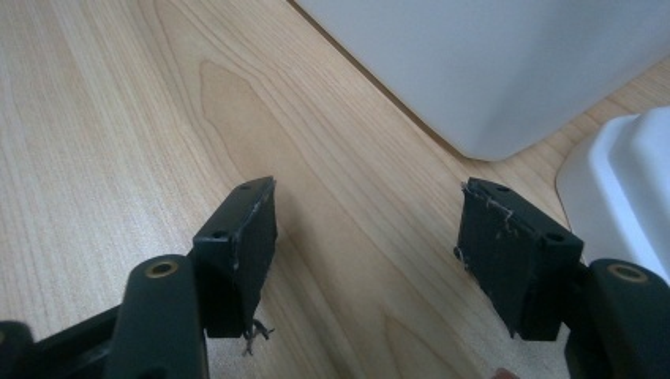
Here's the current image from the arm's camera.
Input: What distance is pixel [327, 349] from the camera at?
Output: Around 93 mm.
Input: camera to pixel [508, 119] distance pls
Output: Around 96 mm.
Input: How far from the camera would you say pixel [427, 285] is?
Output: Around 102 mm.
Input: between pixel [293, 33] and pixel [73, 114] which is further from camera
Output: Pixel [293, 33].
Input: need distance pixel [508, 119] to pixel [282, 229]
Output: Around 75 mm.
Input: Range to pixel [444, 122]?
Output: Around 116 mm.
